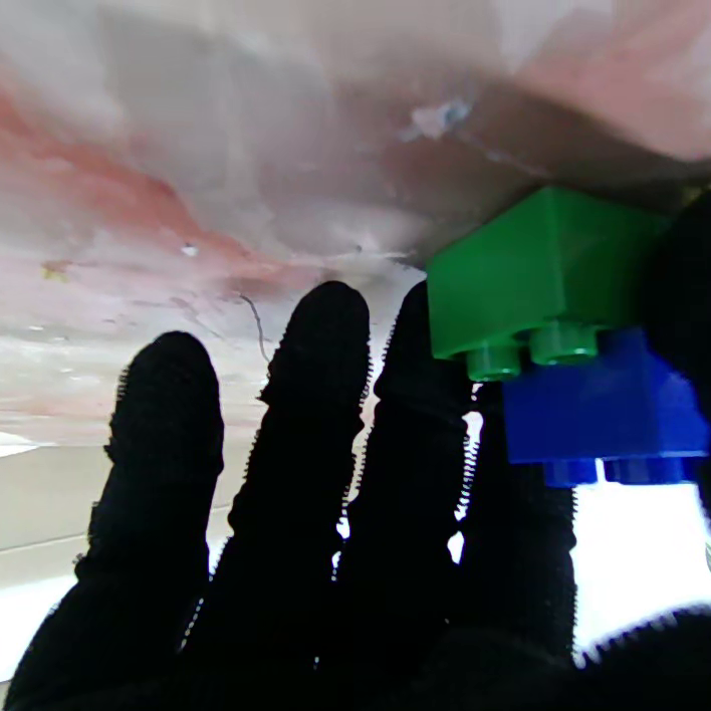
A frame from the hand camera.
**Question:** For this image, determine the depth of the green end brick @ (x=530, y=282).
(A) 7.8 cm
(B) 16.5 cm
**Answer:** A

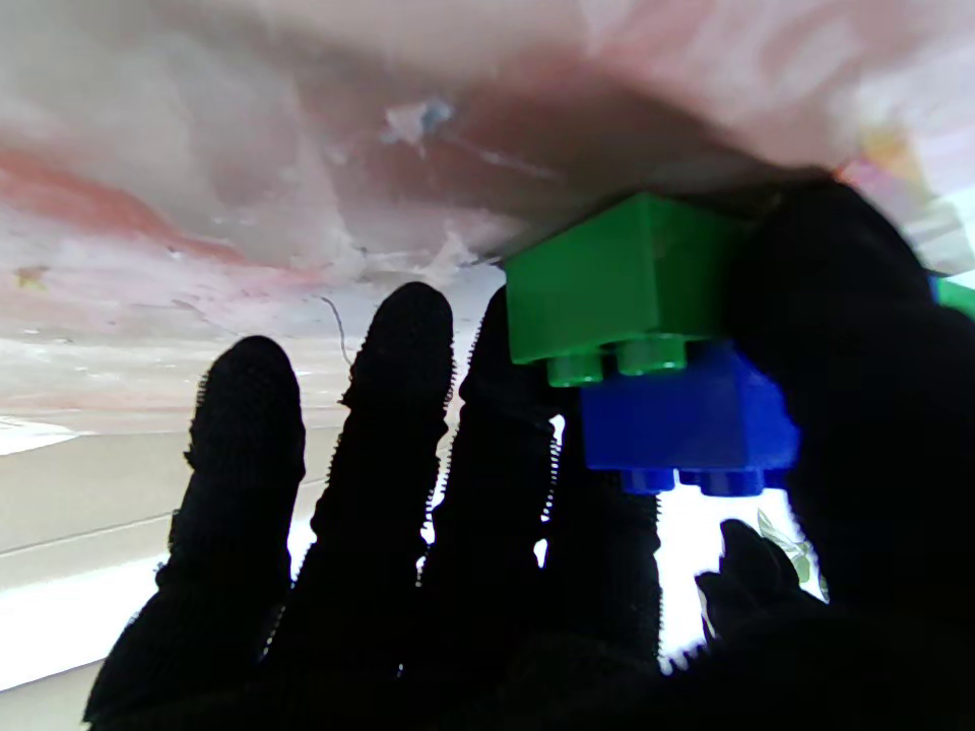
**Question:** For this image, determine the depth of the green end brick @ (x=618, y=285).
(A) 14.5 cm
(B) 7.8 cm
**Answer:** B

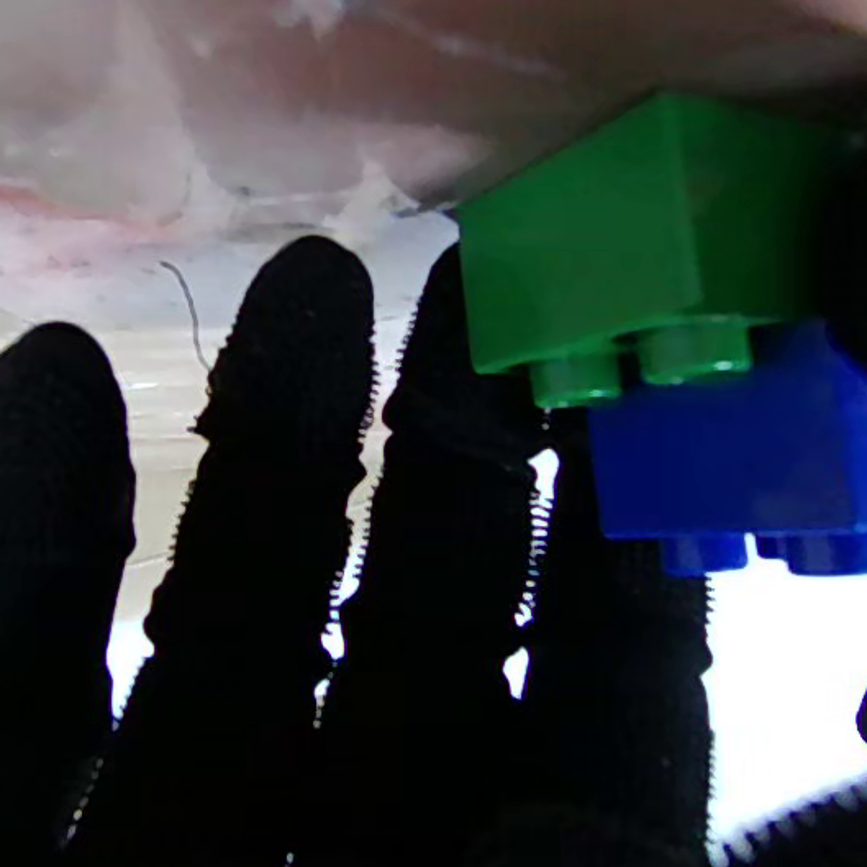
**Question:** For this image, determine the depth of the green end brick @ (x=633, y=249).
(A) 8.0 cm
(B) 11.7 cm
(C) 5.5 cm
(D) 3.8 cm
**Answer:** A

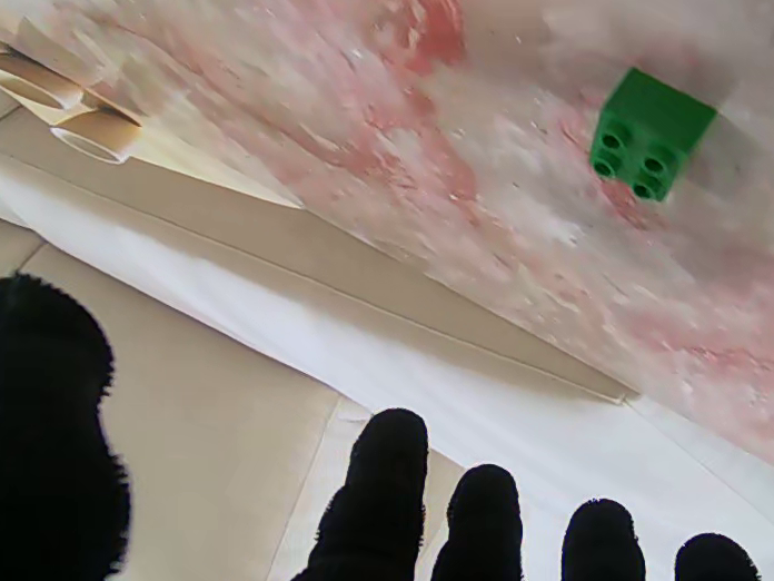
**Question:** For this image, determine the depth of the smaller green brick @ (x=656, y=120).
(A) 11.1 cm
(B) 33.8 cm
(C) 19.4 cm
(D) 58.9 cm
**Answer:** C

